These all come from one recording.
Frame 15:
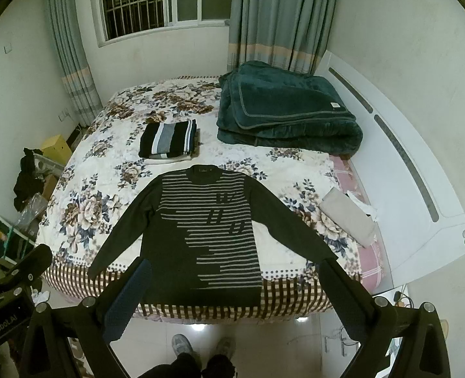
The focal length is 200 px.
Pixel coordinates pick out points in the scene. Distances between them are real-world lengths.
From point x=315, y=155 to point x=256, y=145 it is 0.32 meters.
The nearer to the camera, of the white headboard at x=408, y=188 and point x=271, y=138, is the white headboard at x=408, y=188.
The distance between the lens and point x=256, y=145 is 1.06 meters.
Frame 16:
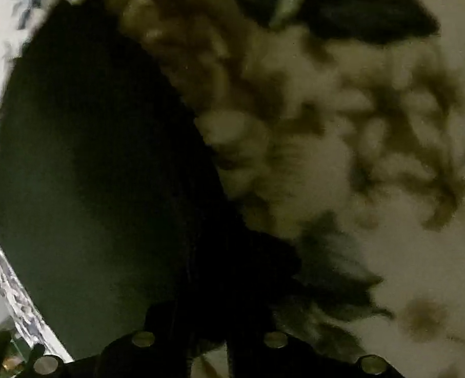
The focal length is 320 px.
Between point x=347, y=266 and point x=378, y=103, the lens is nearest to point x=378, y=103.
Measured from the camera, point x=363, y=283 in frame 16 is 0.12 meters away.
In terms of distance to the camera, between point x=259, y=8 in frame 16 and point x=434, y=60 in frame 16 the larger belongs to point x=259, y=8 in frame 16.
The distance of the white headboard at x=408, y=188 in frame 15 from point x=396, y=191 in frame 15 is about 0.08 meters.
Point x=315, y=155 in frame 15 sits 1.02 meters from the camera.
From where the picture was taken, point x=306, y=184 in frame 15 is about 0.90 meters away.
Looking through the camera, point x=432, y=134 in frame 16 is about 0.09 meters away.
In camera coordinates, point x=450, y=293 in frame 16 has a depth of 0.10 meters.
